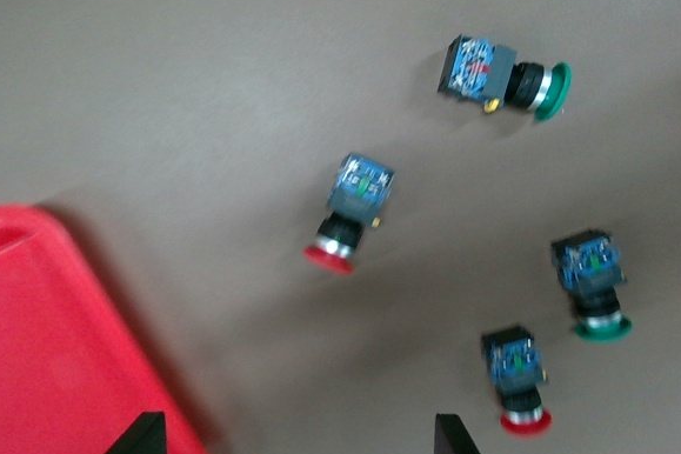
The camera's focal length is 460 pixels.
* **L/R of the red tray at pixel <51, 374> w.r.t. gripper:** Left.
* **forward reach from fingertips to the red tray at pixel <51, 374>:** 7 in.
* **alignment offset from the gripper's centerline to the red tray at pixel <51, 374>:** 8 in to the left, then 2 in down.
